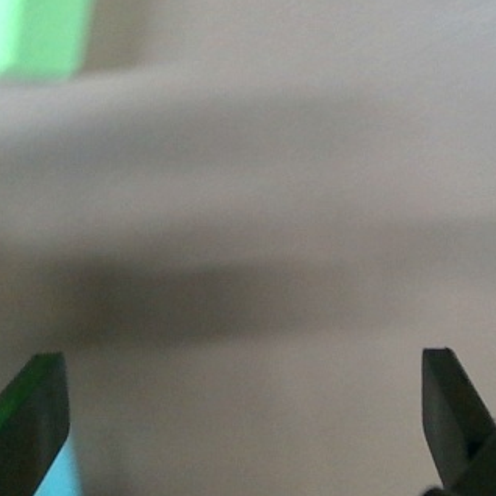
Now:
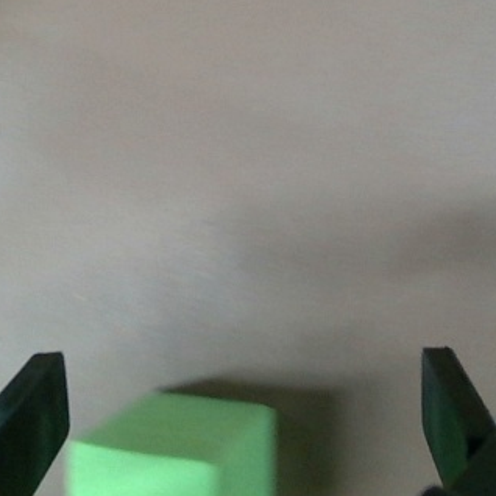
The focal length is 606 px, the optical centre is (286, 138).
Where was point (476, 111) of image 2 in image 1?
out of view
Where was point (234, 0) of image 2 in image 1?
out of view
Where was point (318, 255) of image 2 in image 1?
out of view
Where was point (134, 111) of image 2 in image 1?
out of view
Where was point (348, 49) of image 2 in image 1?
out of view
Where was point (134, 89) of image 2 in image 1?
out of view
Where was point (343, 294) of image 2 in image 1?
out of view
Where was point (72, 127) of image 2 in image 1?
out of view
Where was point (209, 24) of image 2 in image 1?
out of view
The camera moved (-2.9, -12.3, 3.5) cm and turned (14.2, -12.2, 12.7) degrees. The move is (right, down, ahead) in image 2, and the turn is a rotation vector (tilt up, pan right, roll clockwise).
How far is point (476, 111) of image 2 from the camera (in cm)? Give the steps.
In image 1: out of view, so can't triangulate
Estimated depth ≈ 24.3 cm
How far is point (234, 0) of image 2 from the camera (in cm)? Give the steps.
In image 1: out of view, so can't triangulate
Estimated depth ≈ 28.0 cm
